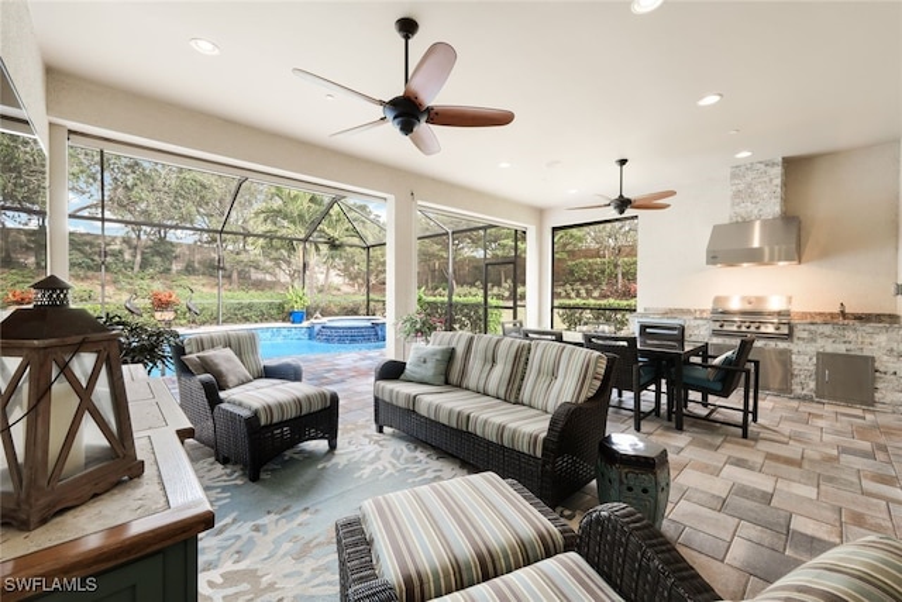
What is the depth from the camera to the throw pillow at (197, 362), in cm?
294.1
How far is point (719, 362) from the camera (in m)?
3.616
